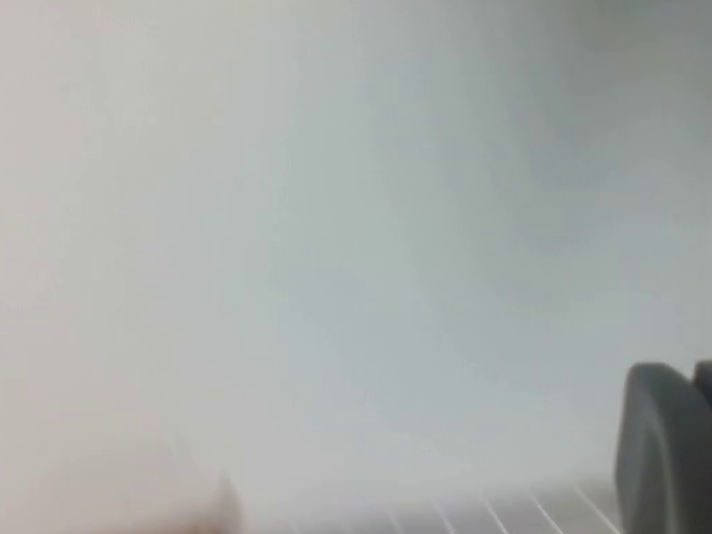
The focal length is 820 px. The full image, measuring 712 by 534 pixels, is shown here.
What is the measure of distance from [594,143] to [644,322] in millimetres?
156

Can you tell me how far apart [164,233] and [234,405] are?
147 millimetres

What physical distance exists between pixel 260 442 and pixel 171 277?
0.503ft

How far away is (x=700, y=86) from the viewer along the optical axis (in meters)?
0.617

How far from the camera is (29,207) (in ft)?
1.895

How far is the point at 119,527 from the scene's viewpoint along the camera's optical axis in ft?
2.135

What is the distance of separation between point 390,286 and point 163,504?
9.88 inches

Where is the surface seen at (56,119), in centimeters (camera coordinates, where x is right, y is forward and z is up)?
(-20.2, 56.3, 10.0)

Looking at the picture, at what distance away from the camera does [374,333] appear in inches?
25.09

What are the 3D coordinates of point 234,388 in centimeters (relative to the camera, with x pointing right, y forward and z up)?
(-9.3, 63.6, -9.4)

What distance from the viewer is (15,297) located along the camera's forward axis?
0.595 m

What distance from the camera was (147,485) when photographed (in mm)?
651

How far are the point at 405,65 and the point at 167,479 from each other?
14.45 inches

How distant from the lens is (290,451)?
25.99 inches

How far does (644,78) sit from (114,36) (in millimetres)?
377

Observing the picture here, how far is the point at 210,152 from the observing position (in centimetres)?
58.0

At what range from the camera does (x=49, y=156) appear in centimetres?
56.9

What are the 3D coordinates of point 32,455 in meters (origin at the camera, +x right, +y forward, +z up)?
(-0.245, 0.631, -0.142)
